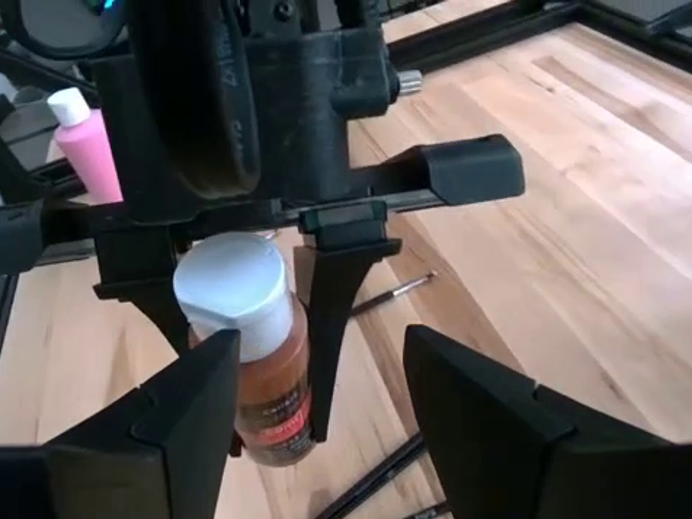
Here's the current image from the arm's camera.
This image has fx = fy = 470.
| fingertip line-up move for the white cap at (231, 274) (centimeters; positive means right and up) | (-2.3, 1.4) |
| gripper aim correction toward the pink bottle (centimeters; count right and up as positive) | (-18.5, 1.1) |
